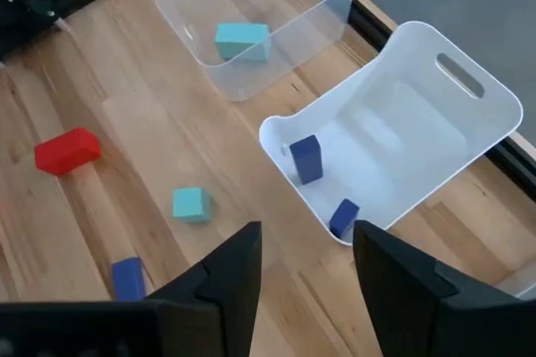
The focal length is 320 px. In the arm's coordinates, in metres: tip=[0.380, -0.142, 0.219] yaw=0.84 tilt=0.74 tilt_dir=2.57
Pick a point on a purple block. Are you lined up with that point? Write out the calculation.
Purple block: pixel (305, 149)
Where the gripper would land if lowered vertically: (325, 279)
Offset right in the image ≈ -0.011 m
Offset up in the image ≈ 0.103 m
Image right, in the arm's axes = (cos(yaw), sin(yaw)) = (cos(0.84), sin(0.84)) = (0.667, 0.745)
Image up, in the arm's axes = (-sin(yaw), cos(yaw)) = (-0.745, 0.667)
Move = offset right × image right + offset up × image up = -0.011 × (0.667, 0.745) + 0.103 × (-0.745, 0.667) = (-0.084, 0.061) m
Target = tip + move = (0.380, -0.142) + (-0.084, 0.061) = (0.296, -0.081) m
Distance to move = √((-0.084)² + 0.061²) = 0.104 m
Lined up (within 0.02 m)? 0.104 ≥ 0.02, so no
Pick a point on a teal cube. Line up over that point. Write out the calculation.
Teal cube: pixel (191, 198)
Where the gripper would land if lowered vertically: (325, 279)
Offset right in the image ≈ -0.131 m
Offset up in the image ≈ 0.077 m
Image right, in the arm's axes = (cos(yaw), sin(yaw)) = (cos(0.84), sin(0.84)) = (0.667, 0.745)
Image up, in the arm's axes = (-sin(yaw), cos(yaw)) = (-0.745, 0.667)
Move = offset right × image right + offset up × image up = -0.131 × (0.667, 0.745) + 0.077 × (-0.745, 0.667) = (-0.145, -0.046) m
Target = tip + move = (0.380, -0.142) + (-0.145, -0.046) = (0.235, -0.188) m
Distance to move = √((-0.145)² + (-0.046)²) = 0.152 m
Already lined up (within 0.02 m)? 0.152 ≥ 0.02, so no
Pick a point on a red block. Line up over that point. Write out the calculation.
Red block: pixel (72, 149)
Where the gripper would land if lowered vertically: (325, 279)
Offset right in the image ≈ -0.280 m
Offset up in the image ≈ 0.141 m
Image right, in the arm's axes = (cos(yaw), sin(yaw)) = (cos(0.84), sin(0.84)) = (0.667, 0.745)
Image up, in the arm's axes = (-sin(yaw), cos(yaw)) = (-0.745, 0.667)
Move = offset right × image right + offset up × image up = -0.280 × (0.667, 0.745) + 0.141 × (-0.745, 0.667) = (-0.292, -0.115) m
Target = tip + move = (0.380, -0.142) + (-0.292, -0.115) = (0.088, -0.257) m
Distance to move = √((-0.292)² + (-0.115)²) = 0.314 m
Already lined up (within 0.02 m)? 0.314 ≥ 0.02, so no
